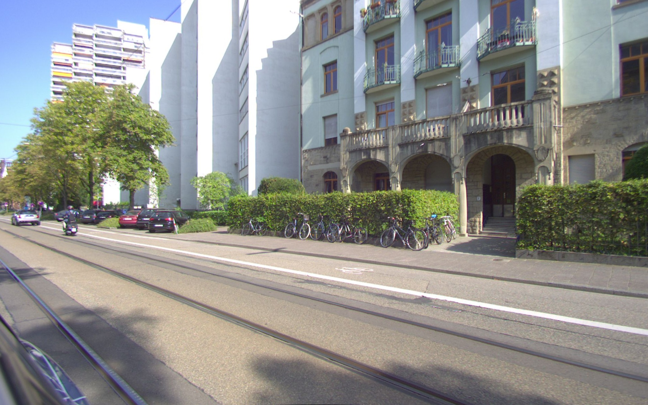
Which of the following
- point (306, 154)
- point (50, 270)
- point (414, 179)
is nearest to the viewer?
point (50, 270)

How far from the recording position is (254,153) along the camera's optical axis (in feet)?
93.3

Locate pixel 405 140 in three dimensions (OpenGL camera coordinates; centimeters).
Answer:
(414, 282, -1602)

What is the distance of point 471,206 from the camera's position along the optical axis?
15400 millimetres

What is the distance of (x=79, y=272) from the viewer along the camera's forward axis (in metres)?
7.75

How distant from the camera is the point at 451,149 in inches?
571

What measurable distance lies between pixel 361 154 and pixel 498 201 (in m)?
7.20

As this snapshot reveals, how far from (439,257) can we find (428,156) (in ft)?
27.4

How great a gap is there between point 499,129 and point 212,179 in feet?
79.1

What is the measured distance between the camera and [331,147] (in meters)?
21.6

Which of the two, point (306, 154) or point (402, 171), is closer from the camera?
point (402, 171)

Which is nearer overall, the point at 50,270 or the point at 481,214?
the point at 50,270

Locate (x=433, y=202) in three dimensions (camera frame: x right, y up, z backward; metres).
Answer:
(4.21, -0.04, -12.39)

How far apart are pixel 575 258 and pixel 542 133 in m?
5.72

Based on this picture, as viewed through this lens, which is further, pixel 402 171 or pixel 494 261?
pixel 402 171

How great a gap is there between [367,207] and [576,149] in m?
8.61

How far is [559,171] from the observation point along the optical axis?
13192 millimetres

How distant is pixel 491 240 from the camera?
41.9ft

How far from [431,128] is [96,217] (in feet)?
100

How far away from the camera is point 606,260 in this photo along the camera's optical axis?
8.02m

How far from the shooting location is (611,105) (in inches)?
493

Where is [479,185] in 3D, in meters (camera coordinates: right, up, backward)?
(7.24, 0.69, -15.20)

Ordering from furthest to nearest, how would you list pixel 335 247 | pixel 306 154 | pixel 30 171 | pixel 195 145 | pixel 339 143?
pixel 30 171 → pixel 195 145 → pixel 306 154 → pixel 339 143 → pixel 335 247
